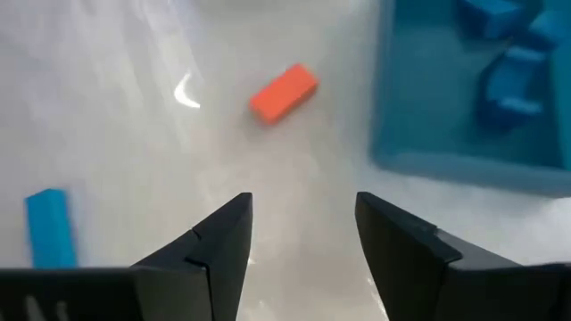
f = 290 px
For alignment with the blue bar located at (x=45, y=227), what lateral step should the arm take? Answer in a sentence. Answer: The arm's lateral step to align the jaws with the blue bar located at (x=45, y=227) is 19.2 centimeters left.
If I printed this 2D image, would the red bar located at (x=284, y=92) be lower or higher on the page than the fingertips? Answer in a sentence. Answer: The red bar located at (x=284, y=92) is higher in the 2D image.
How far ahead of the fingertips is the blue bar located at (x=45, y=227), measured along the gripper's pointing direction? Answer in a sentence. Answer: Ignoring sideways offset, the blue bar located at (x=45, y=227) is ahead of the fingertips along the gripper's pointing direction by 9.1 centimeters.
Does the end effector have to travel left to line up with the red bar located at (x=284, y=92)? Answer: yes
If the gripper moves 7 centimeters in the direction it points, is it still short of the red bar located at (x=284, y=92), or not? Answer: yes
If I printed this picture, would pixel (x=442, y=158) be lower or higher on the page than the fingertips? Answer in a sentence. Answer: Pixel (x=442, y=158) is higher in the picture.
